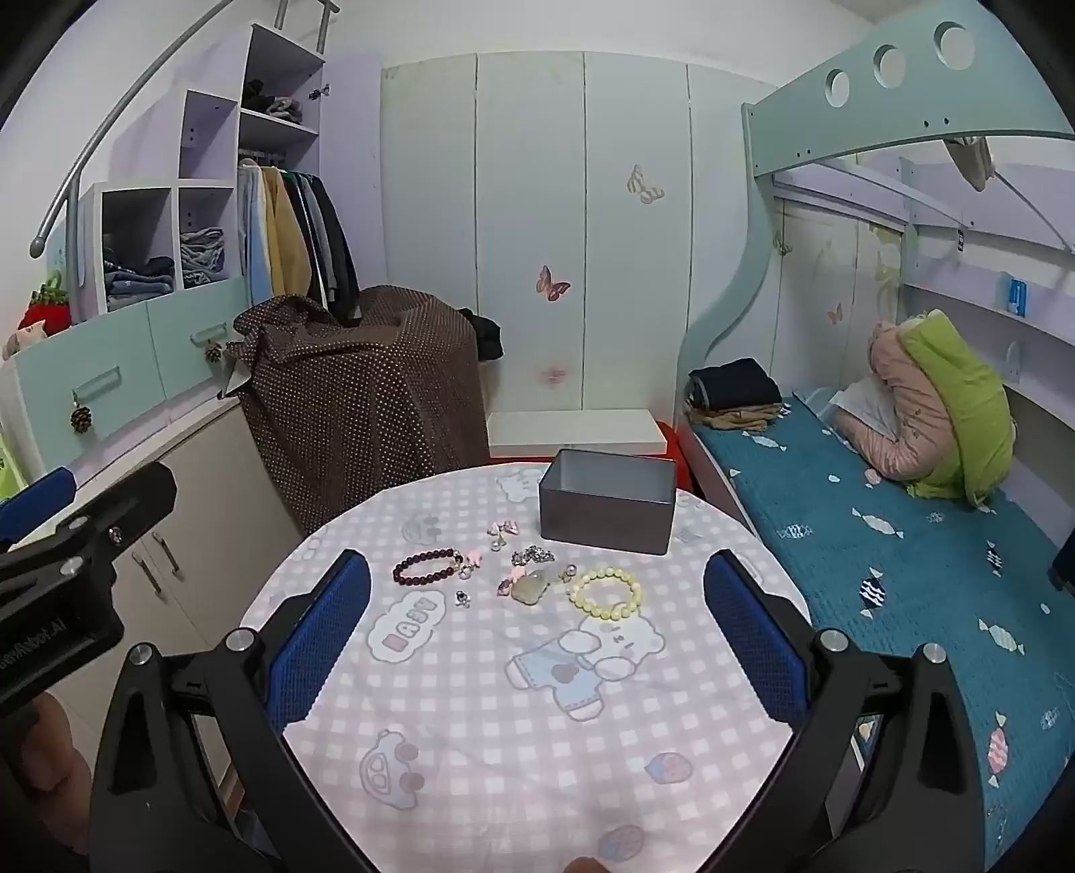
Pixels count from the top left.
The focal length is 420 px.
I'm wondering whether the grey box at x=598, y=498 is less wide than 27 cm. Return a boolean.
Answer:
true
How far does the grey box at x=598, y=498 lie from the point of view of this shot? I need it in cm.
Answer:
The distance between the lens and the grey box at x=598, y=498 is 41.4 cm.
